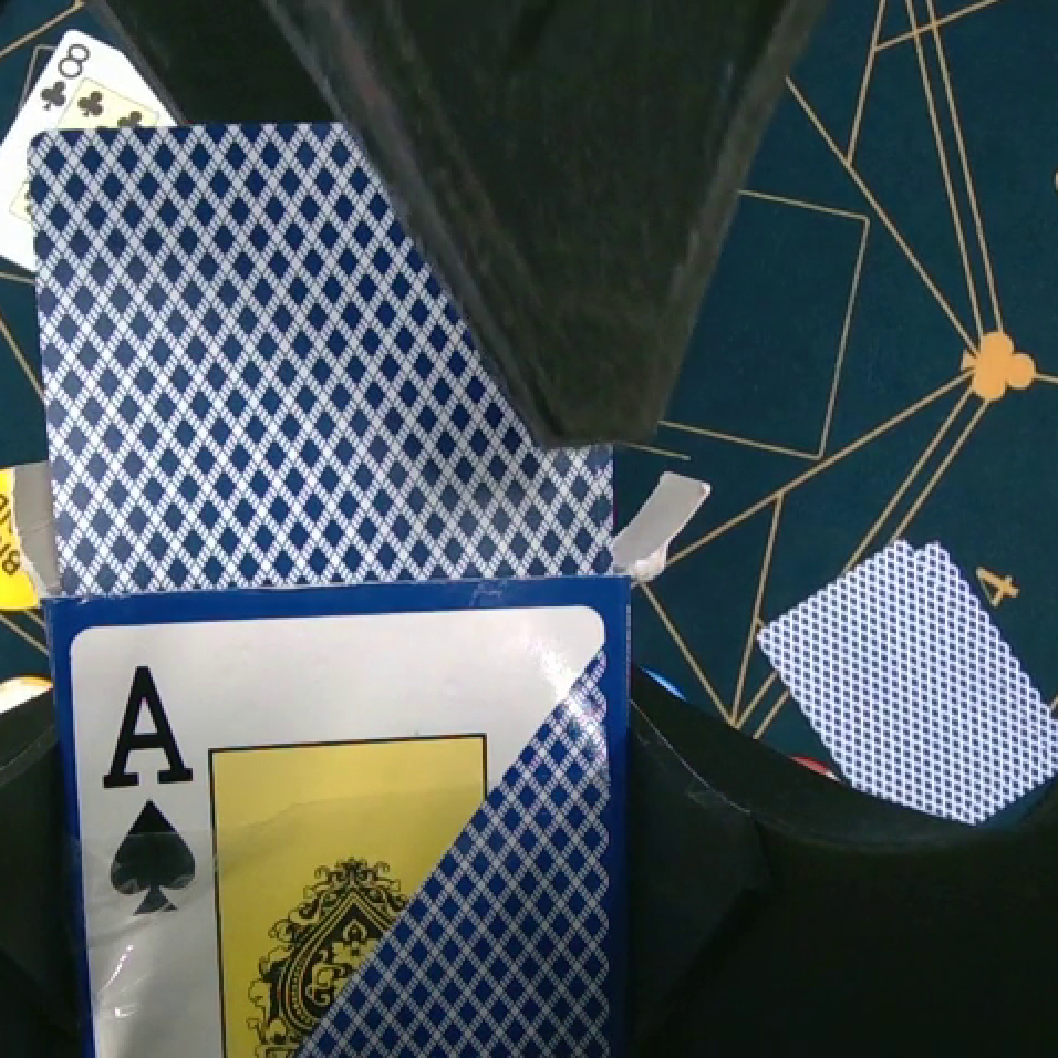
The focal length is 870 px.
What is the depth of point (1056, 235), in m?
0.304
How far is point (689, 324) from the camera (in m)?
0.078
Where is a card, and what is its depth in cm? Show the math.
Position in the image: (284, 753)
Edge pixels: (338, 589), (354, 972)
Size in pixels = √((354 - 338)² + (972 - 589)²) = 383 px
Actual size ≈ 4.4 cm
Depth = focal length · actual size / size in pixels = 870 · 4.4 / 383 = 10.0 cm
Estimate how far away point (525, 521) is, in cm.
10.1
